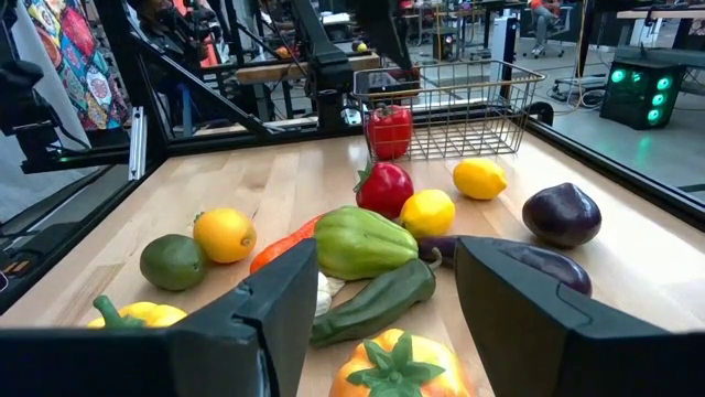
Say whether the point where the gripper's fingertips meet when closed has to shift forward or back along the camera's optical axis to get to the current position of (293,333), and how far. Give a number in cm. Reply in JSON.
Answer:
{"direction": "back", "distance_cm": 3.0}

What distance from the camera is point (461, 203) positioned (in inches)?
18.07

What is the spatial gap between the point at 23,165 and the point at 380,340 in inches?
33.92

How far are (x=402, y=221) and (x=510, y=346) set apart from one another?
12.38 inches

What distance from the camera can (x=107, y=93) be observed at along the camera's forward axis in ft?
10.23

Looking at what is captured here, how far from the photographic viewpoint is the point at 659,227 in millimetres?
373

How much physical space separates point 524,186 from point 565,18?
200.94 inches

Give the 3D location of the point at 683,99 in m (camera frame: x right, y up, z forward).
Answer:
(3.323, 1.001, 3.574)

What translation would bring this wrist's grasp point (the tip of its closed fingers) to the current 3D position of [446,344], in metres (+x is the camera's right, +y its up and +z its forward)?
(0.061, -0.092, 0.164)

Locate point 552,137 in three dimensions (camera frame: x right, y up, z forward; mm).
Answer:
(342, 106, 612)

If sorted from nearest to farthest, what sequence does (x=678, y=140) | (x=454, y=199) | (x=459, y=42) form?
(x=454, y=199)
(x=678, y=140)
(x=459, y=42)

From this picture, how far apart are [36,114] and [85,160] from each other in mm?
118

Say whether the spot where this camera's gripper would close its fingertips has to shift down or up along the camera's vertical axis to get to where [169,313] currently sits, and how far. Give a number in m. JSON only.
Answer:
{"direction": "down", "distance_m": 0.055}

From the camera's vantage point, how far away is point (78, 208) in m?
2.43

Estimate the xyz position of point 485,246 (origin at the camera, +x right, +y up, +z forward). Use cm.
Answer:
(3.6, -1.3, 9.7)

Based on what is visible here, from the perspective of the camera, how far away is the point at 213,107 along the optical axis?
0.71 m

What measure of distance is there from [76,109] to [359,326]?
3389mm

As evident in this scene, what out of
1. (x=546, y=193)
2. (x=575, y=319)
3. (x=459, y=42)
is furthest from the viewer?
(x=459, y=42)

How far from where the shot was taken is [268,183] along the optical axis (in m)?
0.58

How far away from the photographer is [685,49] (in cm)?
305.9

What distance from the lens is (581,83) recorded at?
3.61 metres

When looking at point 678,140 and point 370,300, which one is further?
point 678,140

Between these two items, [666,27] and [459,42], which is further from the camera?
[459,42]

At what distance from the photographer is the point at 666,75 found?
2.84 metres

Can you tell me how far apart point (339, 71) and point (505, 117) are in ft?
1.06

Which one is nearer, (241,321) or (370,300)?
(241,321)

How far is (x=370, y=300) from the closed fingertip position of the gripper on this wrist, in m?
0.19
